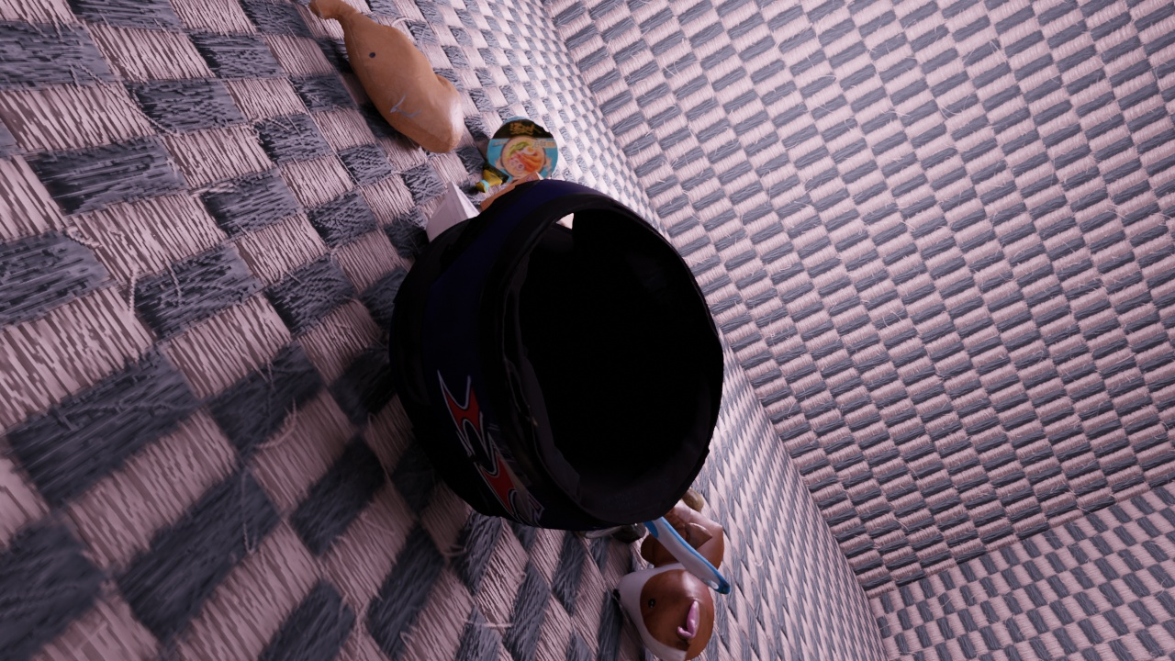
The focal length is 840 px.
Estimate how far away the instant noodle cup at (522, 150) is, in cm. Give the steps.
Opposite edges: (486, 150), (558, 150)
True size: about 11.6 cm
Apparent size = 558 - 486 = 72 px
Distance = focal length * true size / apparent size = 840 * 11.6 / 72 = 135.3 cm
